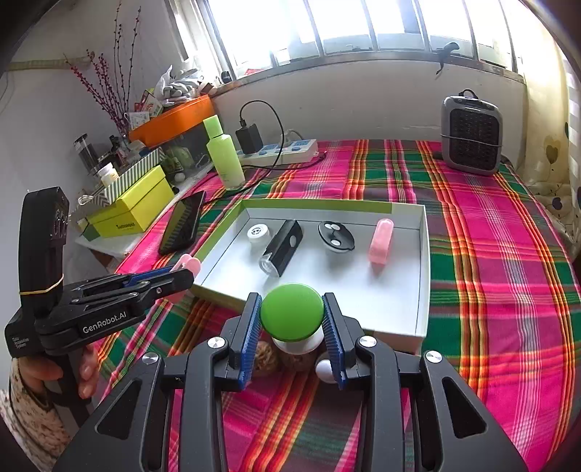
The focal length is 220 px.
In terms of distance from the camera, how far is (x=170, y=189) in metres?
0.51

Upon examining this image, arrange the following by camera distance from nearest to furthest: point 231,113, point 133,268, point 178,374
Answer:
1. point 178,374
2. point 133,268
3. point 231,113

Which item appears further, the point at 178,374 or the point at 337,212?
the point at 337,212

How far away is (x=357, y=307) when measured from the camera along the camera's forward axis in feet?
0.61

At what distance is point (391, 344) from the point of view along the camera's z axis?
14.0 centimetres

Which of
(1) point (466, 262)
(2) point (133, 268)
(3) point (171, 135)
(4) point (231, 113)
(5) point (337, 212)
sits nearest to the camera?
(1) point (466, 262)

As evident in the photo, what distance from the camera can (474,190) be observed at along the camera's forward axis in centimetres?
25.1

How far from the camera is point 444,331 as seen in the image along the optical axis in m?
0.14

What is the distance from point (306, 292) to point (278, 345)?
0.138ft

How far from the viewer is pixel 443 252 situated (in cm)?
19.8

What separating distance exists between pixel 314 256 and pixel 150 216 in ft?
1.35

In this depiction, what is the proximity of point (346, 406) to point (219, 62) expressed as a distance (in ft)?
2.80

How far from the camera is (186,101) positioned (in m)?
0.47

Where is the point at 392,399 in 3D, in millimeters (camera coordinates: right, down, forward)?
(30, 45, 48)

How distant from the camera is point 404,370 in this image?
6.4 centimetres

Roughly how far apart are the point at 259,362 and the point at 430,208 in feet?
0.87

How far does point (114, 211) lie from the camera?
1.320 ft

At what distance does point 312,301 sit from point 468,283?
172 mm

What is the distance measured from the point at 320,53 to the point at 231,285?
0.58 m

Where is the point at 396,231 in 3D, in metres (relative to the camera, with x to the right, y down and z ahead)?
(0.124, -0.014, 0.236)

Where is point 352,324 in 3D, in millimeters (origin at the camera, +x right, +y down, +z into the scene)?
(28, 35, 92)

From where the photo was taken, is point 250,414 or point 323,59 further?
point 323,59

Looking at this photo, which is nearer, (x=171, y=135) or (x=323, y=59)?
(x=323, y=59)
